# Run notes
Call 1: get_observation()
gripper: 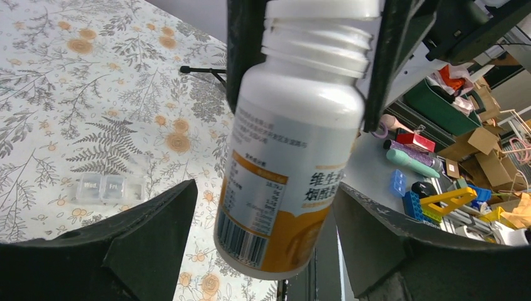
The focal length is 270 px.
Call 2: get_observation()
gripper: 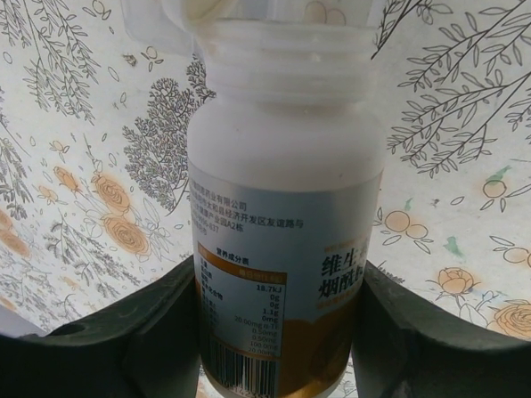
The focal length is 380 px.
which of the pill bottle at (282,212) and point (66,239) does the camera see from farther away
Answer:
Point (66,239).
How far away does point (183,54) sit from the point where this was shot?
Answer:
166 millimeters.
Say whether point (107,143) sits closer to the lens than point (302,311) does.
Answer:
No.
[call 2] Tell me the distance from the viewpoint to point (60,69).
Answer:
204 millimeters.
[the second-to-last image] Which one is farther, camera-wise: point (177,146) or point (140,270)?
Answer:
Point (177,146).
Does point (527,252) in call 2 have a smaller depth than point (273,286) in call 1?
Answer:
Yes.
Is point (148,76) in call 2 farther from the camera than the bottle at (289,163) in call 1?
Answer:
Yes.
